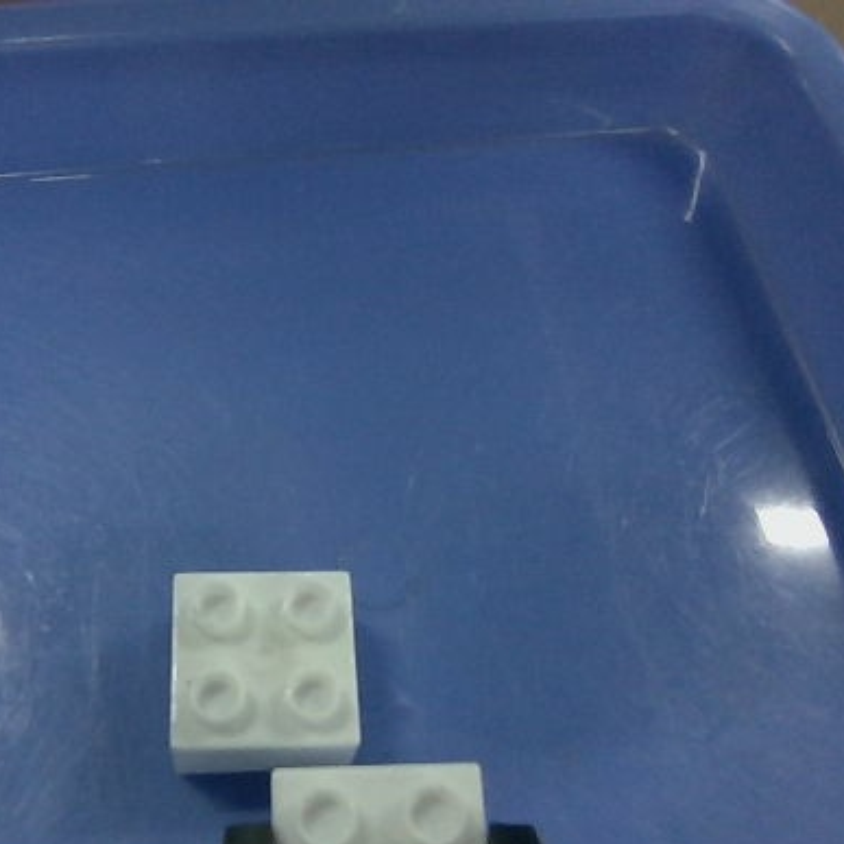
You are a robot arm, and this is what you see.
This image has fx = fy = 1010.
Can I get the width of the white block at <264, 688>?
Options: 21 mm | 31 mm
31 mm
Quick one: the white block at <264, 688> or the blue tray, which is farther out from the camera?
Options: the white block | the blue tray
the blue tray
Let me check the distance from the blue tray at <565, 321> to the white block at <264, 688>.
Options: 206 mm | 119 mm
119 mm
